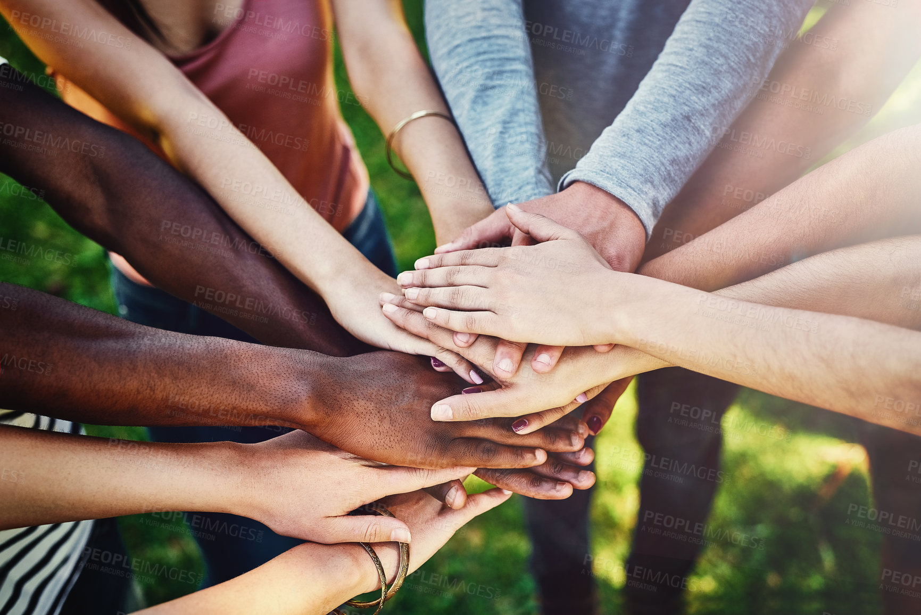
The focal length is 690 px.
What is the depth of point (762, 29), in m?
0.505
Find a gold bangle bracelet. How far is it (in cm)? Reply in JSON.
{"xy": [397, 130], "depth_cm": 58.5}
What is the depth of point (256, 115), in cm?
56.9
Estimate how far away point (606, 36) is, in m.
0.555
